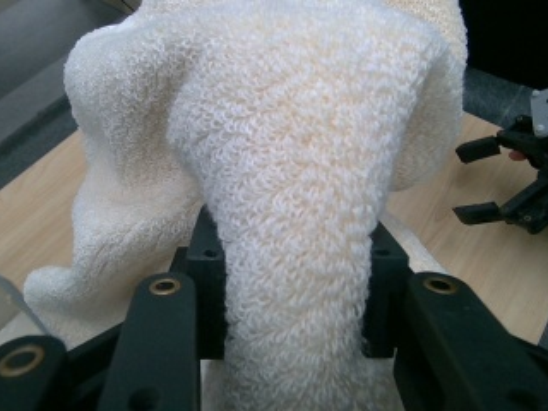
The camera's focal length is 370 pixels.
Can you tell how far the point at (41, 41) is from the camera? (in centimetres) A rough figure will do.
approximately 157 centimetres
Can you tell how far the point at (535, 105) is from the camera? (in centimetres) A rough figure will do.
approximately 35 centimetres
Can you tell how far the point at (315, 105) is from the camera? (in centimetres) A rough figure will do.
approximately 8 centimetres
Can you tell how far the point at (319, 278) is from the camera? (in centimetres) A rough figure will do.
approximately 7 centimetres
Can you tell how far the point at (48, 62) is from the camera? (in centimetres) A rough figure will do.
approximately 151 centimetres
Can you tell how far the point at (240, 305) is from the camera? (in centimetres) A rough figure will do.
approximately 8 centimetres
